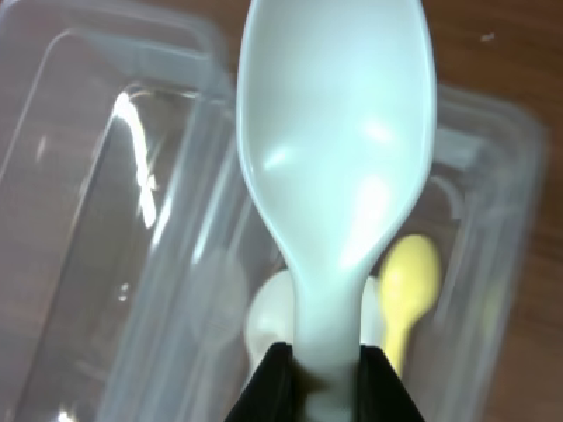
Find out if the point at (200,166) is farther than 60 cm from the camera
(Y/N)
N

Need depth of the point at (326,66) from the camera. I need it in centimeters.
10.8 cm

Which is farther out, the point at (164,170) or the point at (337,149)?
the point at (164,170)

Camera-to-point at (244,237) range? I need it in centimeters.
30.7 cm

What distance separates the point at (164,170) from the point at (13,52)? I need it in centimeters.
16.5 cm

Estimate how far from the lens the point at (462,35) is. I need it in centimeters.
28.9 cm

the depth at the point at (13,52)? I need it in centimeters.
37.0 cm

